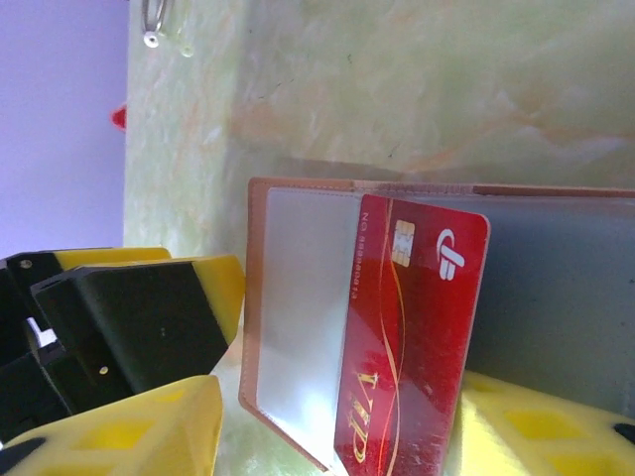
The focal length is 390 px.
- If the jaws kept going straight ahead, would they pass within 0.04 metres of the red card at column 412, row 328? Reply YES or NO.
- YES
